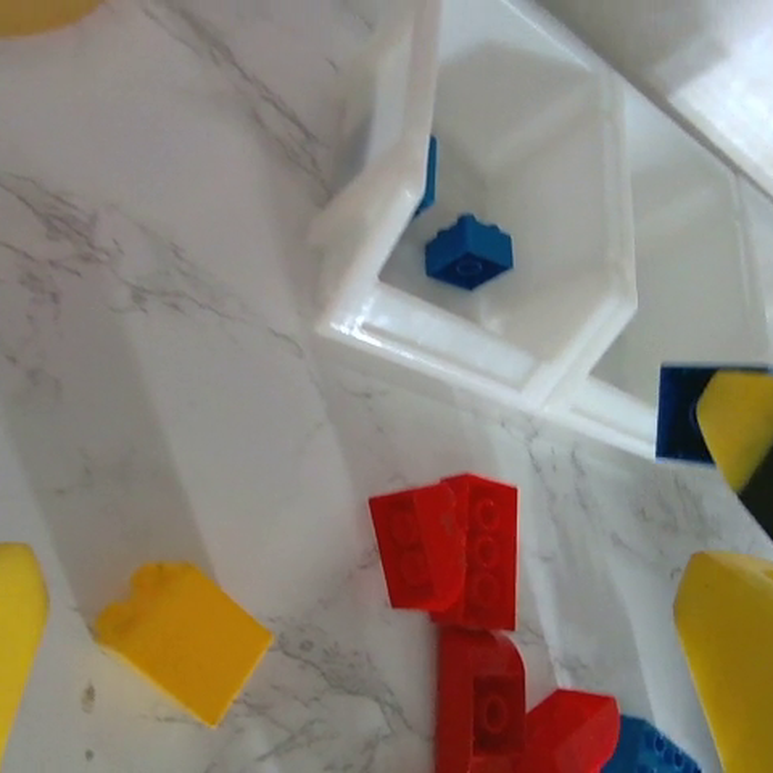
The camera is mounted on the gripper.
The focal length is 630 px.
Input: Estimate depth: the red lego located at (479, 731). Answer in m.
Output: 0.247 metres.
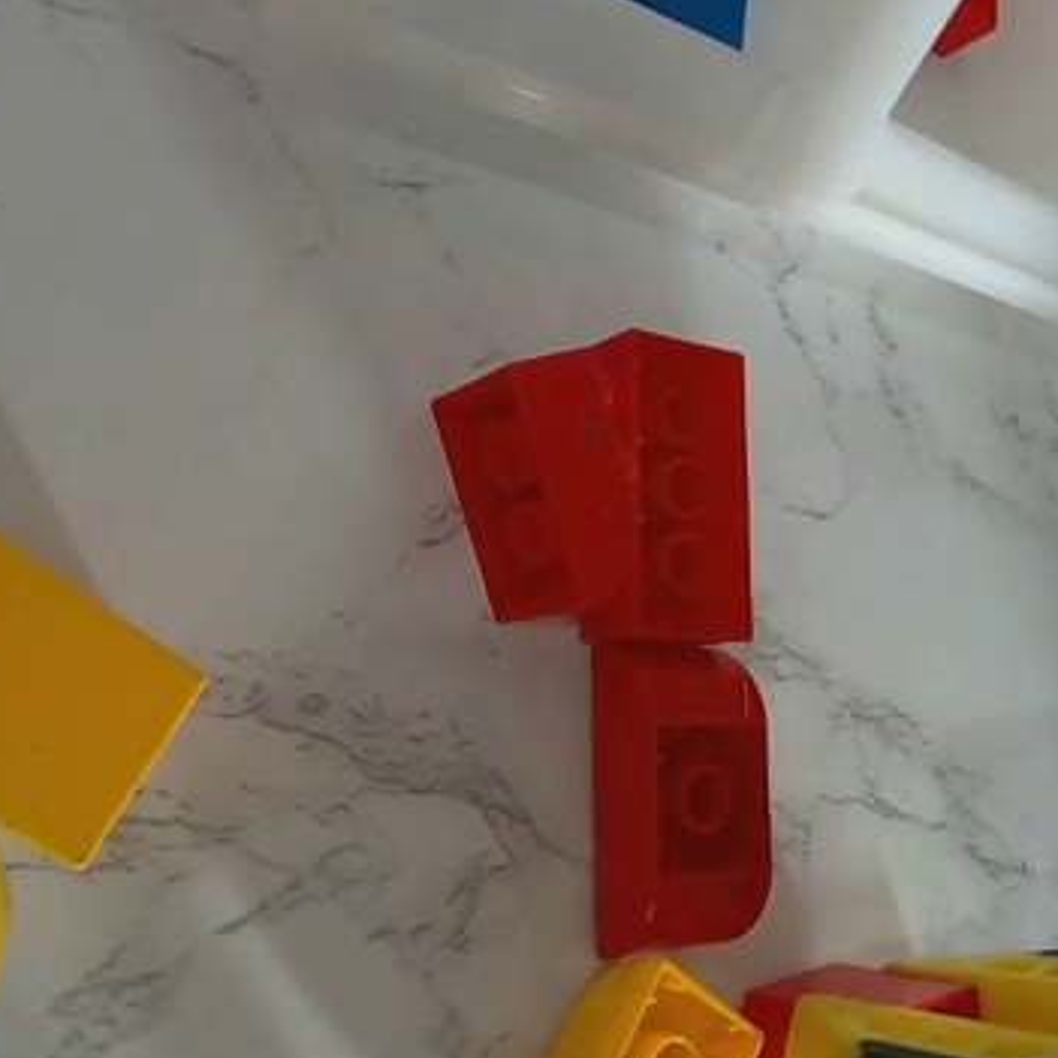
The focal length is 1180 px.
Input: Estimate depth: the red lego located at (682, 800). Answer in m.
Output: 0.235 metres.
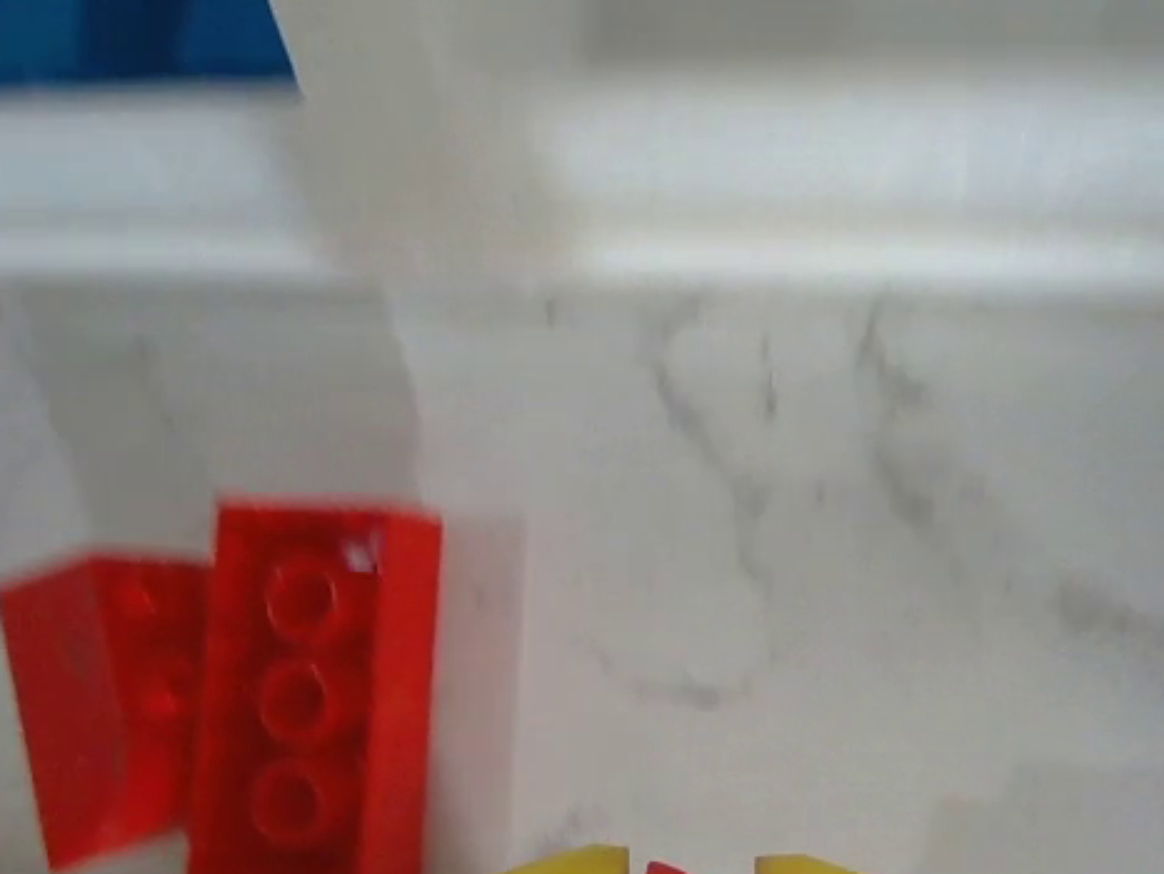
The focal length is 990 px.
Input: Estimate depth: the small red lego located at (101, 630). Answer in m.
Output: 0.152 metres.
